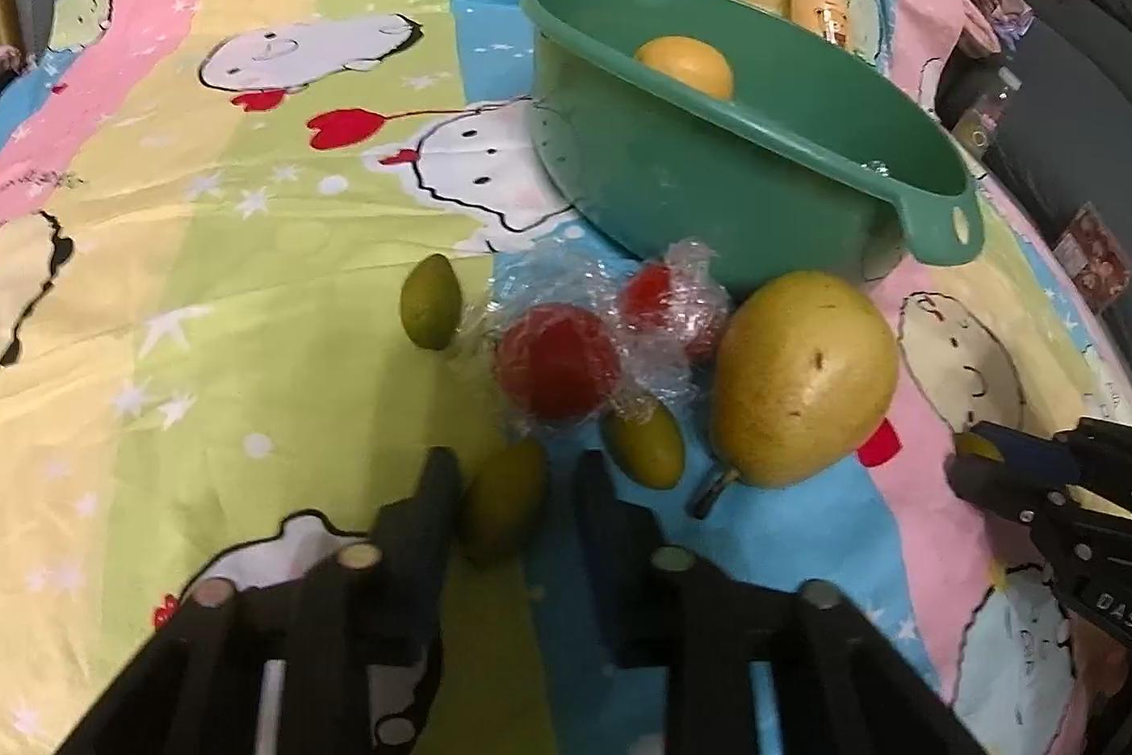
Please report the distance between the lens and the striped cartoon-print bedsheet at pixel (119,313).
(a) 139 millimetres
(b) 269 millimetres
Answer: a
Would a ruler show the small green fruit as wider than 30 millimetres?
(a) No
(b) Yes
Answer: a
So how far is the striped cartoon-print bedsheet from the big yellow-green pear at pixel (802,378)?
(a) 221 millimetres
(b) 105 millimetres
(c) 73 millimetres
(d) 152 millimetres
Answer: a
